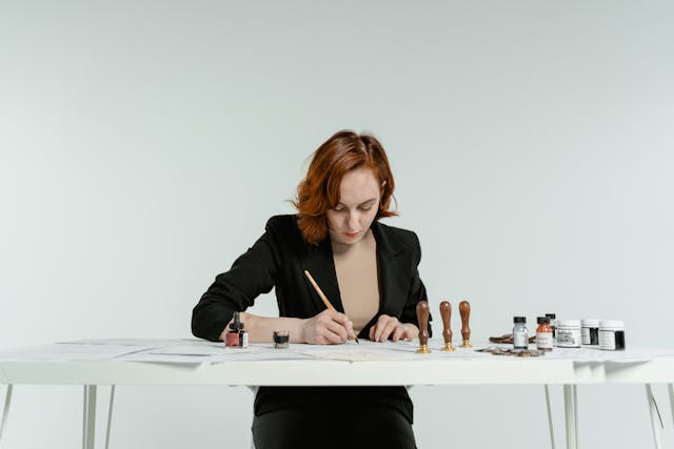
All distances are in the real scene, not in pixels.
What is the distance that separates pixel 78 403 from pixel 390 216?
2.04 m

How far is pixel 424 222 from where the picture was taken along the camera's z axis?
3.16 m

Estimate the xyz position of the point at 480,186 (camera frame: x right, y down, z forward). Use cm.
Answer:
(75, -20, 320)

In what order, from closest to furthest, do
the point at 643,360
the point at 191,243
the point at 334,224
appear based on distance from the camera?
the point at 643,360 → the point at 334,224 → the point at 191,243

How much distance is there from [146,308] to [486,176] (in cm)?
187

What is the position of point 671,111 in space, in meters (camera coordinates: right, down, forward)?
(1.78, -0.60, 3.28)

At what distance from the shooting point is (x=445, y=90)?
130 inches

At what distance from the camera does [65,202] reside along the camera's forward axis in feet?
10.5

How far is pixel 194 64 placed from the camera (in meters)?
3.29

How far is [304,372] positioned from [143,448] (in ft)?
7.27

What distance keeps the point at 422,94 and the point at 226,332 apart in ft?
7.10

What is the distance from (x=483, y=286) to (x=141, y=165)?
1.88 metres

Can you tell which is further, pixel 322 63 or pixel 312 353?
pixel 322 63

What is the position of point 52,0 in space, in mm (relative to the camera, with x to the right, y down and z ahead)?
(-1543, -1215, 3332)

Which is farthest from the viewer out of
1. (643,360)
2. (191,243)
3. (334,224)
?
(191,243)

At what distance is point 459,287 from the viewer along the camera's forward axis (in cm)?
315

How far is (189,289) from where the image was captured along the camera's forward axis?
3.12 metres

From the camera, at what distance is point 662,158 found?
325cm

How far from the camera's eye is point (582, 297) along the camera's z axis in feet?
10.3

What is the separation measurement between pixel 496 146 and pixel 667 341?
4.35 feet

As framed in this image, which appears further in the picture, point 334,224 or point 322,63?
point 322,63

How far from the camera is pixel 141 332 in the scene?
3074 mm
